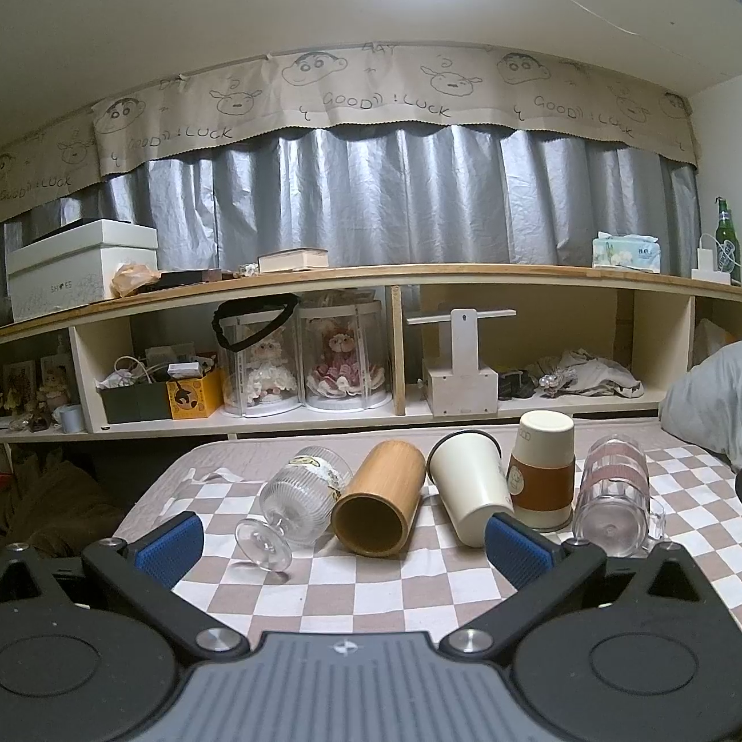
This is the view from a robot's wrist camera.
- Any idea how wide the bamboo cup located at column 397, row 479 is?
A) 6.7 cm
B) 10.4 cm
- A
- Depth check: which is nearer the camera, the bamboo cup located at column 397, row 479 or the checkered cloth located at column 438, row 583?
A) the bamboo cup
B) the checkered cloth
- B
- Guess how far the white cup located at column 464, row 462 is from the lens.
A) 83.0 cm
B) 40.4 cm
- B
